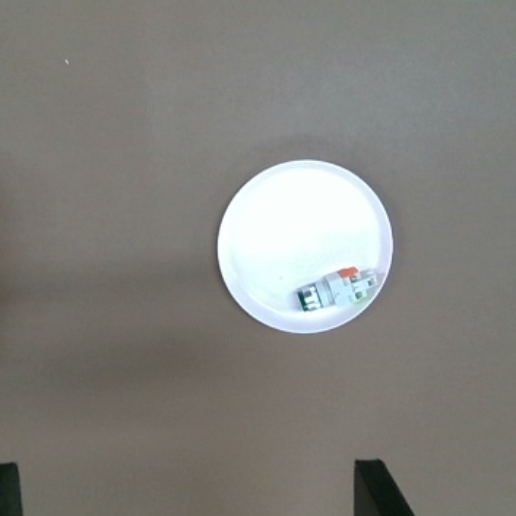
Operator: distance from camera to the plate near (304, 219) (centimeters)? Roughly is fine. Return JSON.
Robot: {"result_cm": 61}
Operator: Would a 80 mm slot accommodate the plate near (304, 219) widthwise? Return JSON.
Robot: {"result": false}
